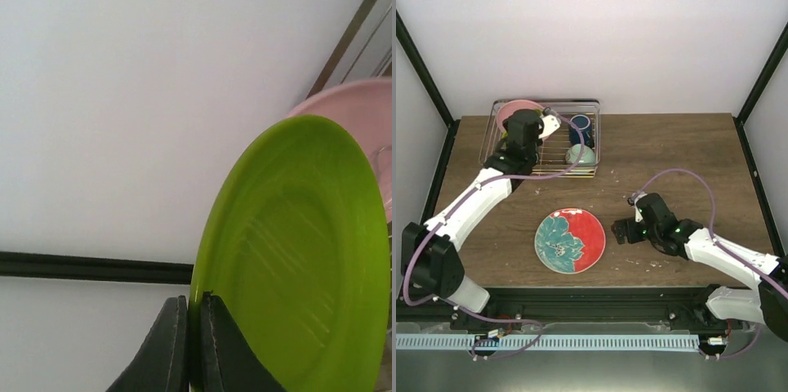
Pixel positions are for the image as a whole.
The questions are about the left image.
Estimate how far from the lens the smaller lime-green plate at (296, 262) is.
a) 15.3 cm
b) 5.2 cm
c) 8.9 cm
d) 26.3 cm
a
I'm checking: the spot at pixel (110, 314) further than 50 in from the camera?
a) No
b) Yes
a
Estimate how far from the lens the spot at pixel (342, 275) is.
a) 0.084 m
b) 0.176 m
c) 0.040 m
b
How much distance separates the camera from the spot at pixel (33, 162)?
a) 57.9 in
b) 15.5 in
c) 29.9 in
b
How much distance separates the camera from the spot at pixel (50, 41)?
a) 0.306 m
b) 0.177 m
a
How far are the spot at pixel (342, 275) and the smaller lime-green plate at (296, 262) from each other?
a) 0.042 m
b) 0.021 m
a
